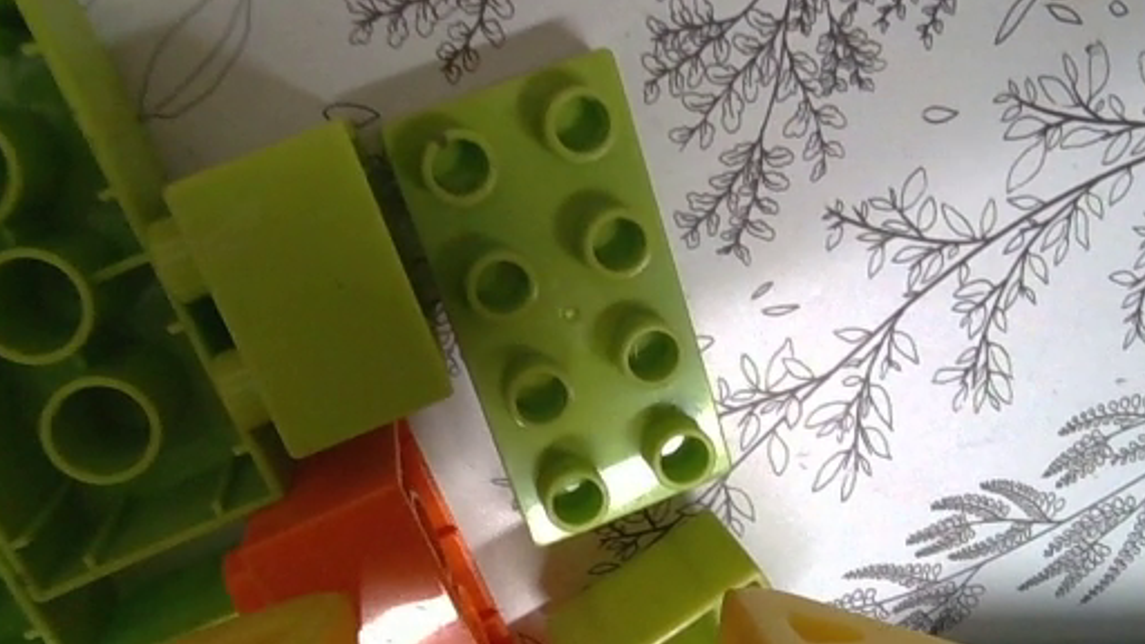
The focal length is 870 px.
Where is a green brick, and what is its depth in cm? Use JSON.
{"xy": [524, 184], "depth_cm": 11.1}
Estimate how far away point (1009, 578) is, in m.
0.153
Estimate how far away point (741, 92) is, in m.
0.124
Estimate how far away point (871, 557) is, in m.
0.147
